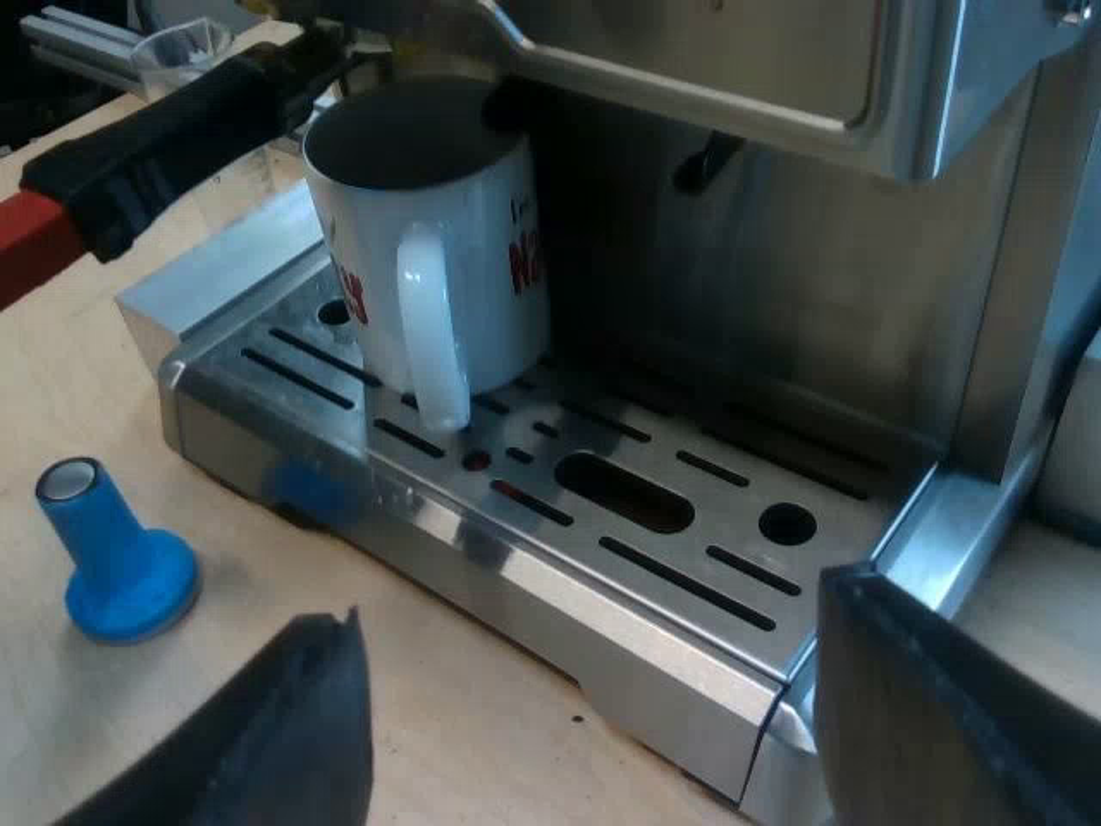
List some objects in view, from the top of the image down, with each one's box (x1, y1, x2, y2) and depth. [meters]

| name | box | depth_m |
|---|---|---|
| silver espresso machine | [119, 0, 1101, 824] | 0.361 |
| clear plastic cup | [131, 17, 274, 231] | 0.545 |
| white mug | [303, 77, 549, 432] | 0.350 |
| blue coffee tamper | [36, 458, 200, 644] | 0.408 |

